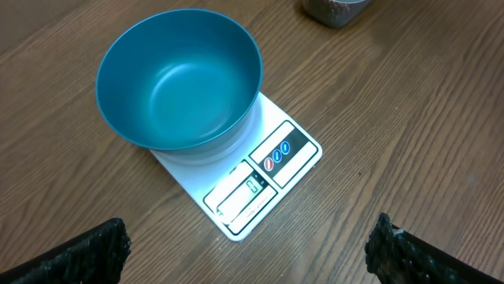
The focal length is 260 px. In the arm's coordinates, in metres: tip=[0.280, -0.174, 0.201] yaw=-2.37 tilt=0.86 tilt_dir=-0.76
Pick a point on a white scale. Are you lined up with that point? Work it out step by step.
White scale: at (239, 177)
Where the gripper would land if lowered straight down: (259, 246)
Gap right in the image: about -0.023 m
Gap up in the image: about 0.074 m
Image right, in the arm's axes = (cos(yaw), sin(yaw)) = (cos(-2.37), sin(-2.37)) = (-0.717, -0.697)
Image up, in the arm's axes = (-sin(yaw), cos(yaw)) = (0.697, -0.717)
Move = gap right * image right + gap up * image up = -0.023 * (-0.717, -0.697) + 0.074 * (0.697, -0.717) = (0.068, -0.037) m
Goal = tip + move = (0.280, -0.174) + (0.068, -0.037) = (0.348, -0.211) m
Length of the move = sqrt(0.068^2 + (-0.037)^2) = 0.077 m
Lined up (within 0.02 m)? 0.077 >= 0.02, so no
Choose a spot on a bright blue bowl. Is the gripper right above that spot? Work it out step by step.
Bright blue bowl: at (179, 80)
Where the gripper would land if lowered straight down: (259, 246)
Gap right in the image: about -0.101 m
Gap up in the image: about 0.193 m
Image right, in the arm's axes = (cos(yaw), sin(yaw)) = (cos(-2.37), sin(-2.37)) = (-0.717, -0.697)
Image up, in the arm's axes = (-sin(yaw), cos(yaw)) = (0.697, -0.717)
Move = gap right * image right + gap up * image up = -0.101 * (-0.717, -0.697) + 0.193 * (0.697, -0.717) = (0.207, -0.068) m
Goal = tip + move = (0.280, -0.174) + (0.207, -0.068) = (0.487, -0.242) m
Length of the move = sqrt(0.207^2 + (-0.068)^2) = 0.218 m
Lined up (within 0.02 m)? 0.218 >= 0.02, so no
